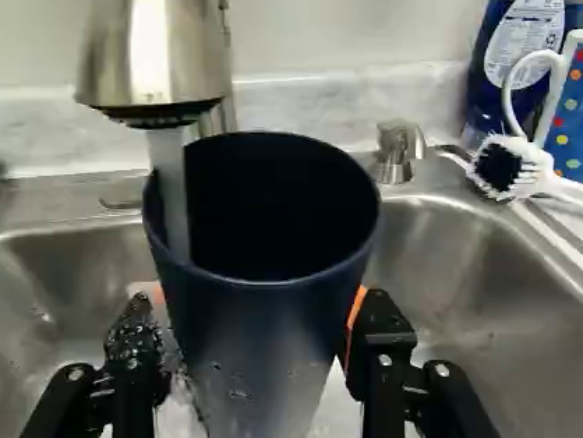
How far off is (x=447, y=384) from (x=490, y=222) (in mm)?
270

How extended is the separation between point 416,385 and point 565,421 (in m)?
0.26

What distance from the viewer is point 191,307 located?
0.09 m

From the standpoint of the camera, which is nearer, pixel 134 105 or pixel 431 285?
pixel 134 105

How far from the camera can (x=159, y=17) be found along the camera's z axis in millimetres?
99

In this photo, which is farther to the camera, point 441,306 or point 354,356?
point 441,306

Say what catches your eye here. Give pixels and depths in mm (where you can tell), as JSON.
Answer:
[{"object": "small metal spout", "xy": [396, 152], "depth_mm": 373}, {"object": "sink", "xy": [35, 303], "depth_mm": 324}, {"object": "faucet", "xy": [152, 36], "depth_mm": 96}, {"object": "brush", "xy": [511, 168], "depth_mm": 337}, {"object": "dark cup", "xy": [278, 357]}]

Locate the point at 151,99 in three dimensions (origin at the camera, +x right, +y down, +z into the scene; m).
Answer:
(-0.041, -0.035, 0.093)

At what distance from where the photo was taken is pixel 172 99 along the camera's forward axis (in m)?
0.10

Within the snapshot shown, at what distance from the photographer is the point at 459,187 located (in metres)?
0.38

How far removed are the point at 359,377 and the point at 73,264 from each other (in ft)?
1.04

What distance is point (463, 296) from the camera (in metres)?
0.38

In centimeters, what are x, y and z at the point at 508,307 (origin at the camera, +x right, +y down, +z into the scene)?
(20.2, 8.3, 33.5)

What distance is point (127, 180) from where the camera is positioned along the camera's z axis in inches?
14.48

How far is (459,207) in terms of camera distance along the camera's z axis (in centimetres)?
36.2

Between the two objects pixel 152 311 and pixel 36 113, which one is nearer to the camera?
pixel 152 311

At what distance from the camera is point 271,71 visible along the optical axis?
1.339 feet

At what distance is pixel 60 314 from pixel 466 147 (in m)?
0.54
